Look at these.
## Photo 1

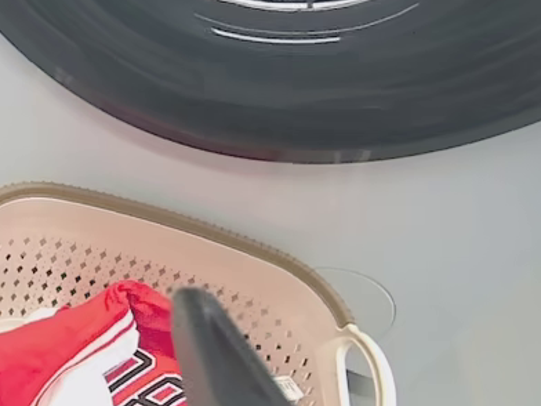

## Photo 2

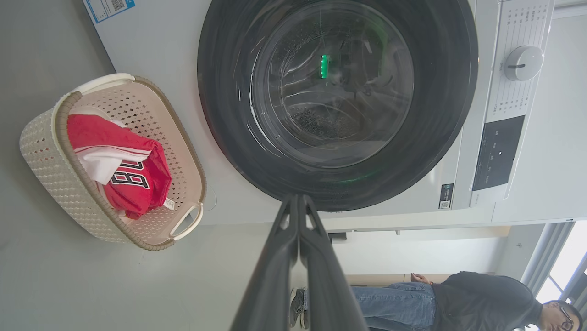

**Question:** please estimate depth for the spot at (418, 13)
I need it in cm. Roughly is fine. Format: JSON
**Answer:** {"result_cm": 31}

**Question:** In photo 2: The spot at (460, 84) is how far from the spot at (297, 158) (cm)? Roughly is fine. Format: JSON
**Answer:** {"result_cm": 30}

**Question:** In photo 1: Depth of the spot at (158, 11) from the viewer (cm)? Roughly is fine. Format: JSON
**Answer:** {"result_cm": 39}

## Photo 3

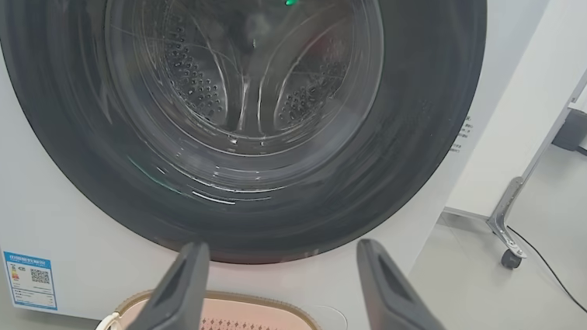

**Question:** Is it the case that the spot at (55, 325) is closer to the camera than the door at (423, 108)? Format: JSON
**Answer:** {"result": false}

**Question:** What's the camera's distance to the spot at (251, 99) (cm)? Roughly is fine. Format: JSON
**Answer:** {"result_cm": 45}

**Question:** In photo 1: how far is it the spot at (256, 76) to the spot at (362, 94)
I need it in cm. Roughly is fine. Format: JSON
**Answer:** {"result_cm": 6}

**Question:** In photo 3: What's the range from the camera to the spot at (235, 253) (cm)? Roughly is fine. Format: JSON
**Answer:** {"result_cm": 46}

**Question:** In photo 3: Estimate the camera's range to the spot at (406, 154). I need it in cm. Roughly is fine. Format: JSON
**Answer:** {"result_cm": 41}

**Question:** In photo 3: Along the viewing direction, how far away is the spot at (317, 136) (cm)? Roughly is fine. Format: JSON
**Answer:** {"result_cm": 45}

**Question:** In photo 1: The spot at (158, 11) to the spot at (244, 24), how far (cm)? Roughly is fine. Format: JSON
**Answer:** {"result_cm": 5}

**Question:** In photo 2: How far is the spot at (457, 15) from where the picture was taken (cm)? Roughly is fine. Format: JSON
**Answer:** {"result_cm": 29}

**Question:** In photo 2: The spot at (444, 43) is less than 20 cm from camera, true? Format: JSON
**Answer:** {"result": false}

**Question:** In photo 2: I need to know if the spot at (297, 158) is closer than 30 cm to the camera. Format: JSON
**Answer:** {"result": false}

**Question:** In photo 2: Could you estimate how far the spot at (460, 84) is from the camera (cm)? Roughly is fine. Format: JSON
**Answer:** {"result_cm": 33}

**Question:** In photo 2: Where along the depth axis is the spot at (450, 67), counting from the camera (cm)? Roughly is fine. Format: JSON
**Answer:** {"result_cm": 33}

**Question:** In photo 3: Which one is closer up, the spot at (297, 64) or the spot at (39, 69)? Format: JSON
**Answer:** {"result": "spot at (39, 69)"}

